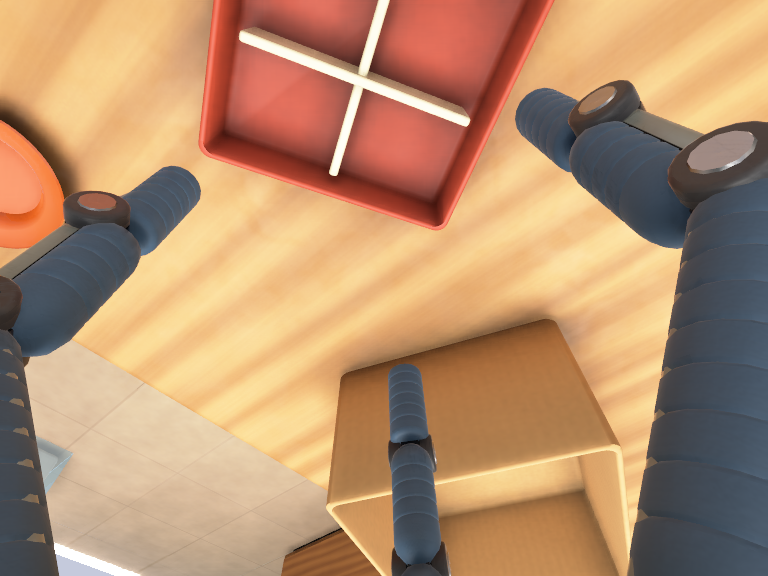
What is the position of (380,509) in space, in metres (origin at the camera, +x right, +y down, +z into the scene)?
(-0.004, 0.222, 0.433)

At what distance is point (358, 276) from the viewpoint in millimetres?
378

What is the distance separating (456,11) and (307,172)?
137 millimetres

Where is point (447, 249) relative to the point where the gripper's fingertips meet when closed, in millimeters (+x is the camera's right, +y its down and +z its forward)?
(58, -15, 197)

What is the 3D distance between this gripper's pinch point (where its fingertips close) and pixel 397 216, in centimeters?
13.5

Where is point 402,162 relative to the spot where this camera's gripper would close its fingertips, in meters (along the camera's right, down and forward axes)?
(0.018, -0.075, 0.150)

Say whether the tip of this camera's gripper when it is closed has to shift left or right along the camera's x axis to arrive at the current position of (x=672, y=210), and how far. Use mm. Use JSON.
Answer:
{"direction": "right", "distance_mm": 52}

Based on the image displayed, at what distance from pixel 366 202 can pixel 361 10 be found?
0.115 metres

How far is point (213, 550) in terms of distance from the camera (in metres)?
2.535

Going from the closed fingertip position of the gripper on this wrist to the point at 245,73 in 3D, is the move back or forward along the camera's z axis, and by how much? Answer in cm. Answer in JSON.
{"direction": "forward", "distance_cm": 11.7}

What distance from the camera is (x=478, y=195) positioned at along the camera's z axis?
0.336m

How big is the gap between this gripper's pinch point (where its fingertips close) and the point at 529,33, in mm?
166

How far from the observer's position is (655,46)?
27.8 cm

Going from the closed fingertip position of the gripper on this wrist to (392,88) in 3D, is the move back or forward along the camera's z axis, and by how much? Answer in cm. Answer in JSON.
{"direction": "forward", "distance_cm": 9.3}

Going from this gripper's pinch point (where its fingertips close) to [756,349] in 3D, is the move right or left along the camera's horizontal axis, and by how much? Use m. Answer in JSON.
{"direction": "right", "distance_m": 0.045}

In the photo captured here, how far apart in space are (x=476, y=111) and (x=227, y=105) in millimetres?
169

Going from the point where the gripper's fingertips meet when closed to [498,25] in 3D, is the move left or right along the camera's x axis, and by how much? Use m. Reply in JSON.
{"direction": "right", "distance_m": 0.075}

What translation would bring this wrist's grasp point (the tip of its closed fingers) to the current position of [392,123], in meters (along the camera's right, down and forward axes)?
(0.010, -0.097, 0.134)

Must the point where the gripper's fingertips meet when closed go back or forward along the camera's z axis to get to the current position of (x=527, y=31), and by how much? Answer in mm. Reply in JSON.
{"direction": "forward", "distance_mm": 76}

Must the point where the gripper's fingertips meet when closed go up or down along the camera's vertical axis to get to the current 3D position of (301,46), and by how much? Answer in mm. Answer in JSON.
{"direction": "up", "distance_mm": 132}
